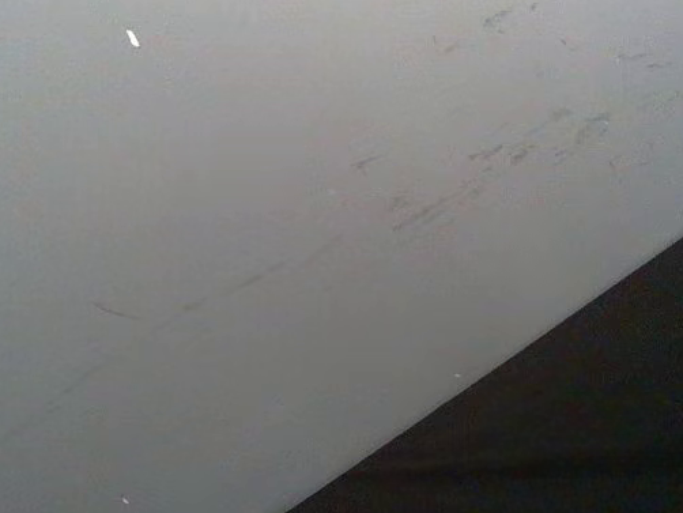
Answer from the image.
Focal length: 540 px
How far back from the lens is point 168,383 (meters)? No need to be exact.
The camera is 0.39 m from point 168,383.
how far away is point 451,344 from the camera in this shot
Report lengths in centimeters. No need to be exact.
49 cm from the camera.
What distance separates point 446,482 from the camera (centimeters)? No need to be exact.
The depth is 42 cm.
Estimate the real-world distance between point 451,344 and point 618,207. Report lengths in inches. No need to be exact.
Straight line: 9 in.
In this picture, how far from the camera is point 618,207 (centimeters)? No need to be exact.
Roughly 55 cm from the viewpoint.
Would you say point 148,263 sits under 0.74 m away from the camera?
yes
